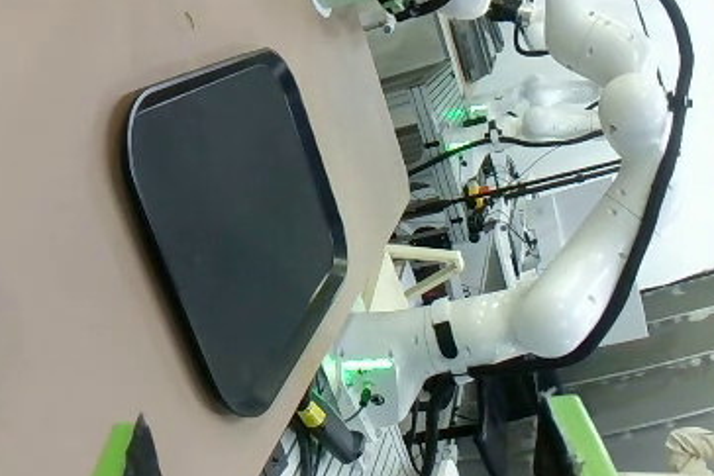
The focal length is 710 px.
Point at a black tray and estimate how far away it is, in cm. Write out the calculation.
Position in the image: (238, 216)
Endpoints: (190, 73), (290, 370)
Size in the image = sqrt((290 - 190)^2 + (370 - 73)^2) = 313 px
Real size: about 26.5 cm
Distance = focal length * real size / size in the image = 710 * 26.5 / 313 = 60.1 cm
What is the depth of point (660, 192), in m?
0.981
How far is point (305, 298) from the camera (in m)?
0.678
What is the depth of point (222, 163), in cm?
59.1
